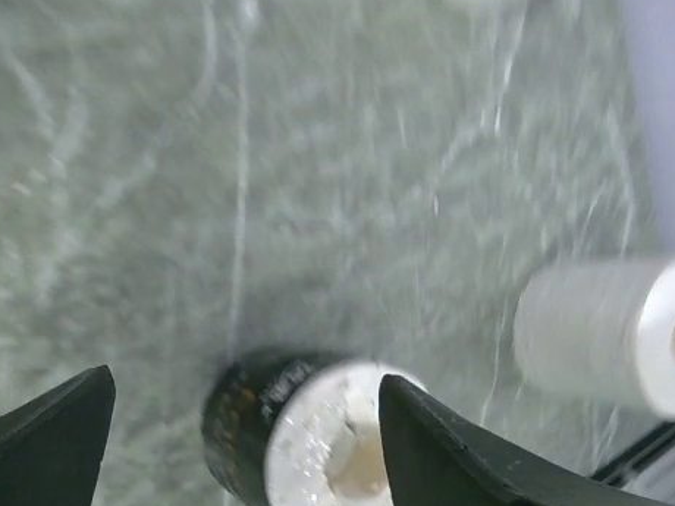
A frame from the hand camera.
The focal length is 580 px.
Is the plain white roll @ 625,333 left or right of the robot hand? My answer: right.
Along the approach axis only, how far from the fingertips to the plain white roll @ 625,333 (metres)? 0.154 metres.
